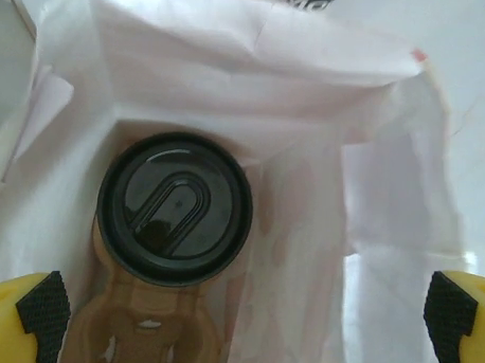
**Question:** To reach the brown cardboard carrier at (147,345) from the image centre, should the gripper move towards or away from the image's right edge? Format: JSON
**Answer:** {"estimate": "away from"}

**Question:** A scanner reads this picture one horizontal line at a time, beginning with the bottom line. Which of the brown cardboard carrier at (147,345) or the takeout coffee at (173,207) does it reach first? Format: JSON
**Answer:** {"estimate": "the brown cardboard carrier"}

